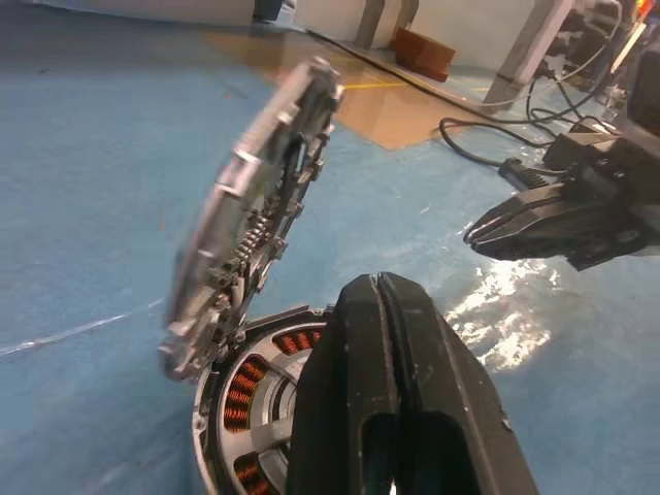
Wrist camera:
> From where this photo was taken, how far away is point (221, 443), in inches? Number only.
4.4
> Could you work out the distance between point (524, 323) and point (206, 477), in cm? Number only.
22.3
